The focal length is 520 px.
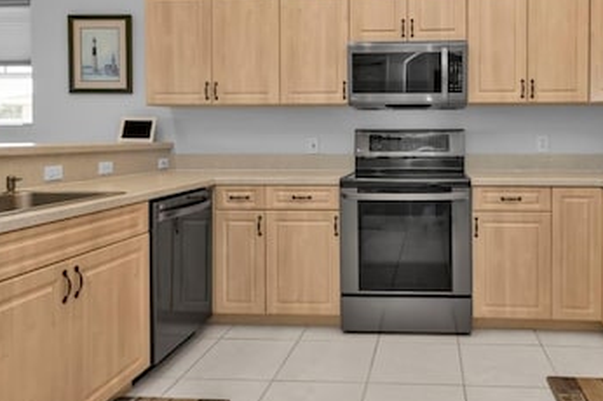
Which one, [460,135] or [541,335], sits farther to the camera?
[460,135]

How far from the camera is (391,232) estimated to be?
10.3ft

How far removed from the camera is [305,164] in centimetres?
390

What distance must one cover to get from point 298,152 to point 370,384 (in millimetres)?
1878

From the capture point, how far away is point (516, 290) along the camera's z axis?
120 inches

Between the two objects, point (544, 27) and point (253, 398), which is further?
point (544, 27)

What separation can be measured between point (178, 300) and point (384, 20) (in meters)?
2.11

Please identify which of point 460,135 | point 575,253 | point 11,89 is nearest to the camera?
point 575,253

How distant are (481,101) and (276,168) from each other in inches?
62.3

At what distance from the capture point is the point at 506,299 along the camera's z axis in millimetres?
3068

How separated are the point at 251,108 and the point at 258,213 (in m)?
0.99

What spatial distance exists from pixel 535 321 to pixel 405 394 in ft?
3.76

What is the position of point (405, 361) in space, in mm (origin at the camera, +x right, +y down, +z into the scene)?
(561, 845, 2779)

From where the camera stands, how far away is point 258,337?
3.26m

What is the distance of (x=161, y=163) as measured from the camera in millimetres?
4032

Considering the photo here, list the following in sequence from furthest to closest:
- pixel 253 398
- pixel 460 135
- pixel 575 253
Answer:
1. pixel 460 135
2. pixel 575 253
3. pixel 253 398

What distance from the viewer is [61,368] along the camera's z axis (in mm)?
2095

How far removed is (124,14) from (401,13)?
222 centimetres

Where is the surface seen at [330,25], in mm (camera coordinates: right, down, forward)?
(198, -1162, 3361)

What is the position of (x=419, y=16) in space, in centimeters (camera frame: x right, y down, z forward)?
(77, -120, 323)

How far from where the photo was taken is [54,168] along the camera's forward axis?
2.96 metres

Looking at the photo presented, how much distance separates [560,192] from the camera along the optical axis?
9.64 feet

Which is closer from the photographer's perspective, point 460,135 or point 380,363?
point 380,363
